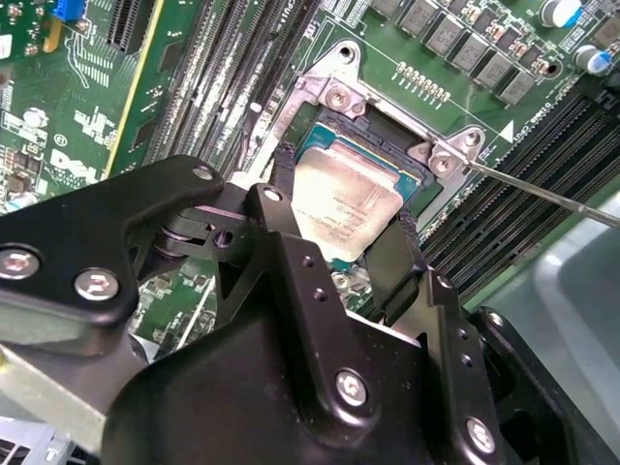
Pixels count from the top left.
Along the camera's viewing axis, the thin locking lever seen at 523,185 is 11.5 centimeters out.
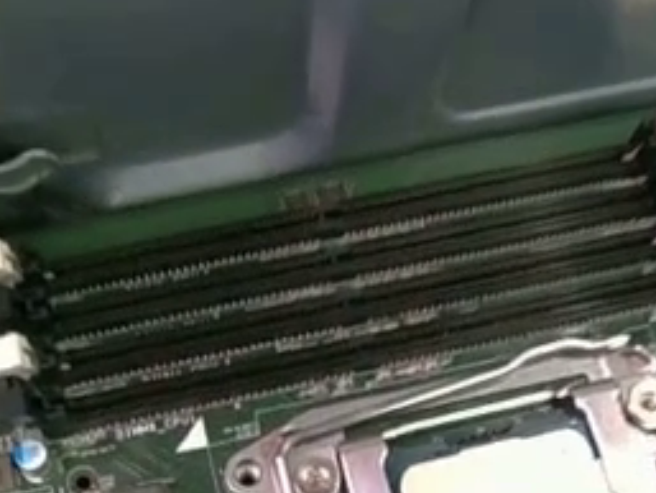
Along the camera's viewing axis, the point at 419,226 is 22.2 centimeters out.
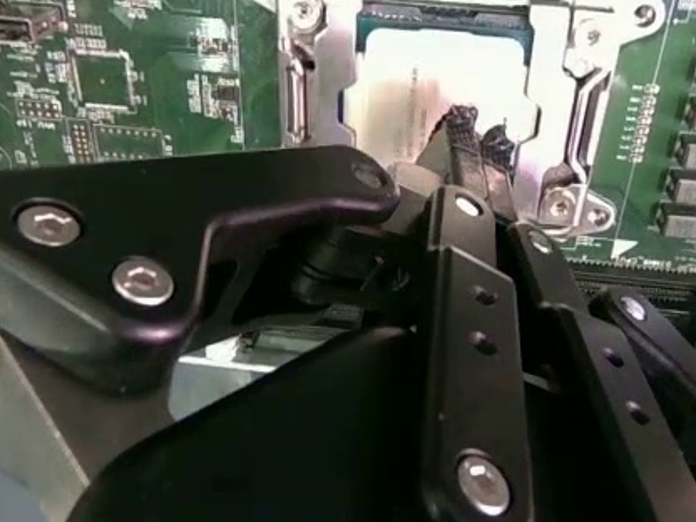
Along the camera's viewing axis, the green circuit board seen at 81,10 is 17.4 centimeters out.
